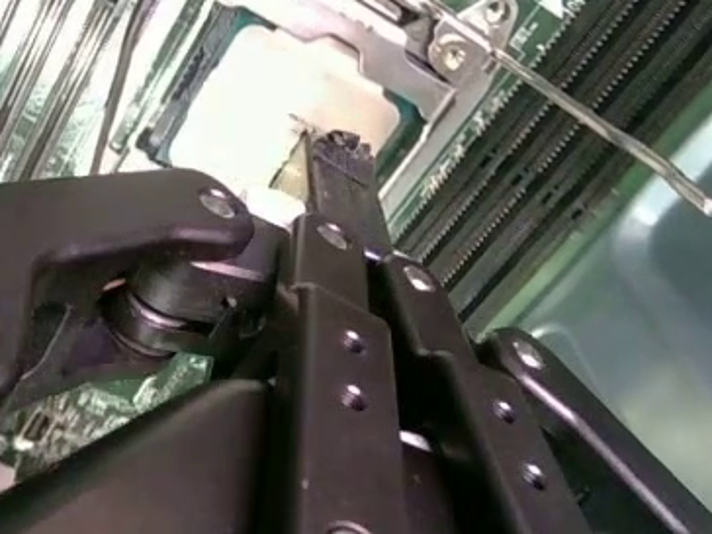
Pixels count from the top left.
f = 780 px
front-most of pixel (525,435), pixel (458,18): pixel (525,435)
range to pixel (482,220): 0.205 m
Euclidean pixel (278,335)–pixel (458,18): 0.105 m
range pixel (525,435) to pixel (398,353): 0.022 m
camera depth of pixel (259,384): 0.089 m
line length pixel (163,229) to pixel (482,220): 0.121 m
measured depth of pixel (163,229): 0.099 m
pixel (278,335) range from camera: 0.097 m
